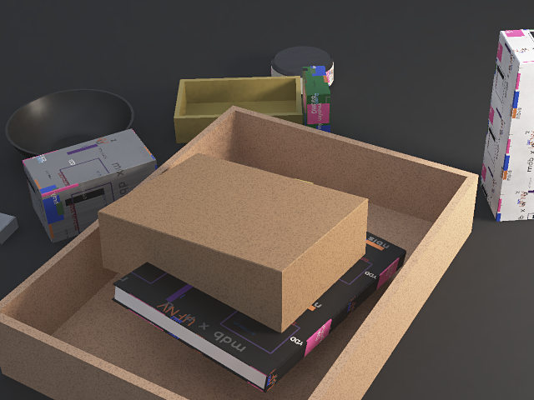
Verify: the spot at (179, 137) has smaller depth from the camera than the box seen at (85, 181). Yes or no?
no
Please estimate how far the box seen at (85, 181) lies from the tray seen at (237, 94). In cm, please.
30.8
As seen in the photo, which lies farther from the camera: the bowl seen at (67, 120) or the spot at (238, 247)?
bowl seen at (67, 120)
please estimate depth for the spot at (345, 173)
In cm, please.
101.0
Give me the range from the camera to the tray seen at (237, 94). In cm, please.
119.7
Find the distance between the bowl seen at (67, 120) and the spot at (238, 247). In cm, please.
47.4
what is distance between the spot at (37, 59) and the spot at (345, 173)
In cm, please.
56.0
What distance separates the spot at (390, 277) from the camera? In cm, please.
88.5
